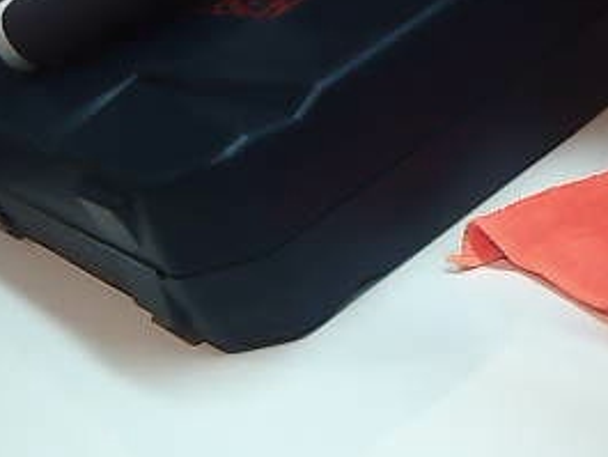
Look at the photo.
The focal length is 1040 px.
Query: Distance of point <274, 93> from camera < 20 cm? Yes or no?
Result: no
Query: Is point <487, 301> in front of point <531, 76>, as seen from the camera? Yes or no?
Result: yes
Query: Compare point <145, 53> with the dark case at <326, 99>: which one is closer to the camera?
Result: the dark case at <326, 99>
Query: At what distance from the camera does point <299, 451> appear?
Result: 37.6 cm
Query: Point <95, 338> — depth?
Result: 51.2 cm
